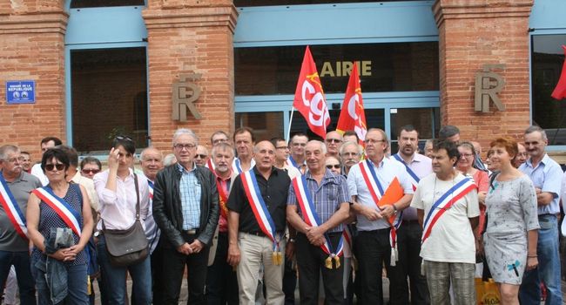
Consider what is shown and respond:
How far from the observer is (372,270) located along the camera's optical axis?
6668mm

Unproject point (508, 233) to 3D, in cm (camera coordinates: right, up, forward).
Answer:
(205, -74, 592)

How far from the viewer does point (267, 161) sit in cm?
656

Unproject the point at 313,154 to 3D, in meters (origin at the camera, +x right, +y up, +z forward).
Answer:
(0.30, -0.02, 6.52)

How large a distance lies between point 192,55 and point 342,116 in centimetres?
274

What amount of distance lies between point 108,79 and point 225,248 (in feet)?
17.4

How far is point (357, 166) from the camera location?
683 centimetres

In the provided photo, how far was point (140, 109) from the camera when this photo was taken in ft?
36.1

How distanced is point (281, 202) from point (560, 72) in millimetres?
6275

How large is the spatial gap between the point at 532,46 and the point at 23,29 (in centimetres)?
818

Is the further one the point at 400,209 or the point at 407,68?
the point at 407,68

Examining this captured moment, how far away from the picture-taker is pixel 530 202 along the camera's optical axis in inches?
229

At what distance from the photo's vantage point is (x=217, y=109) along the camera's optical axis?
1030 centimetres

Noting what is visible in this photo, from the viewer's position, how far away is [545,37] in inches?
410

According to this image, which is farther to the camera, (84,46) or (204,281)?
(84,46)

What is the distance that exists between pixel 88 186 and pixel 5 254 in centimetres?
107

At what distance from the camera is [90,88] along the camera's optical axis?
11156 millimetres

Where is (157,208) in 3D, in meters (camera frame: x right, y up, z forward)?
(-1.23, -0.55, 6.40)

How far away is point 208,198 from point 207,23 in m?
4.59

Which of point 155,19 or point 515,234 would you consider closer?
point 515,234

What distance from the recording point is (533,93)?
10445 mm
